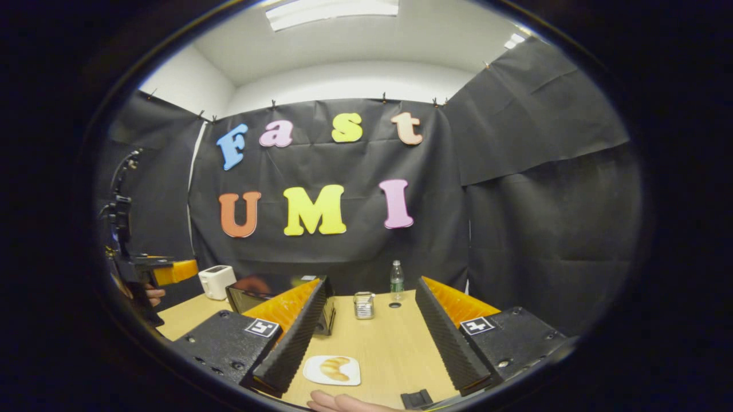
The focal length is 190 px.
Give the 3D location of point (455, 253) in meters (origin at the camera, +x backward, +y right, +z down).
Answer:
(-0.968, 0.513, 0.292)

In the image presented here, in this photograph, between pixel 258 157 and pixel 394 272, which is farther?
pixel 258 157

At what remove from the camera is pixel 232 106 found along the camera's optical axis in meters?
1.188

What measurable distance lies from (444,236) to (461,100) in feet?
3.358

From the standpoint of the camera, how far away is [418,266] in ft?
3.255

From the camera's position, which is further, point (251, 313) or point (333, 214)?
point (333, 214)

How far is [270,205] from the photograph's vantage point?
3.189ft

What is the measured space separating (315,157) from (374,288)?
0.957 m

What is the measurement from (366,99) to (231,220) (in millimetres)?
1337

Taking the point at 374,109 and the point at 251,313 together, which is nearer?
the point at 251,313

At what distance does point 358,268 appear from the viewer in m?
0.982

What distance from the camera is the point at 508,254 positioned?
653 mm

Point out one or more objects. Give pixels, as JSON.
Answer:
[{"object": "croissant", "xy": [332, 368]}]

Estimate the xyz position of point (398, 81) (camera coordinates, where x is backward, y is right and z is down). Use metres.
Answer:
(-1.331, 0.289, -1.381)

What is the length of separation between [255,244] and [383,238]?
0.744 metres

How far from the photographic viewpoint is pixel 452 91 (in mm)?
1312

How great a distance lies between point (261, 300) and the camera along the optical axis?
445 millimetres

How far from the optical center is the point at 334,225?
101.8 centimetres
